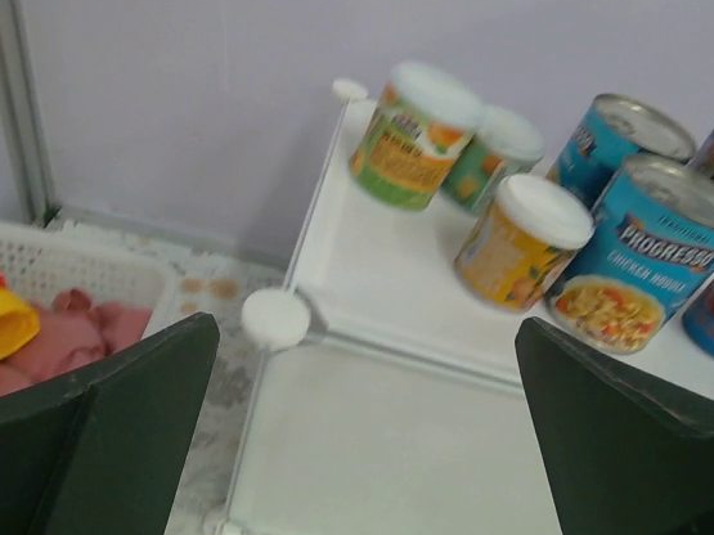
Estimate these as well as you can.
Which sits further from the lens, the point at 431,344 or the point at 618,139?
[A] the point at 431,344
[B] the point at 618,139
B
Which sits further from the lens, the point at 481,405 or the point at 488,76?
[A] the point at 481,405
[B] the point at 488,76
B
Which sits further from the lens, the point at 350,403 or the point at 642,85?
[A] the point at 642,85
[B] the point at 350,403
A
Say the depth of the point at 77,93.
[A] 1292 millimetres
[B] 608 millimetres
B
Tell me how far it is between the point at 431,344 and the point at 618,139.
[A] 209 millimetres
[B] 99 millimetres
A
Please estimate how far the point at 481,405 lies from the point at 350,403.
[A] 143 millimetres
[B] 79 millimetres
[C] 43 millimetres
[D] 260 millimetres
B
